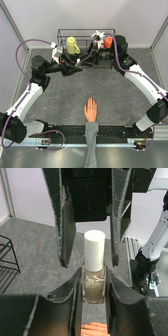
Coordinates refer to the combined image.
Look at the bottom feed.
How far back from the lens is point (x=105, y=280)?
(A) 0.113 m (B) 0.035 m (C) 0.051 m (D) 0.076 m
(A)
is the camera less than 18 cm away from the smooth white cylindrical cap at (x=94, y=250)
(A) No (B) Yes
(B)
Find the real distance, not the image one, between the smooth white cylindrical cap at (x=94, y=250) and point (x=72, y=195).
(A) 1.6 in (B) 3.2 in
(B)
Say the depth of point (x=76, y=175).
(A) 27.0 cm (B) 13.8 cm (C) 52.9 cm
(B)
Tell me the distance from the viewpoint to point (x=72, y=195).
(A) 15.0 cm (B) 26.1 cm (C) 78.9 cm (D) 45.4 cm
(A)
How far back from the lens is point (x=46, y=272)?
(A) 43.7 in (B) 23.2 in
(B)
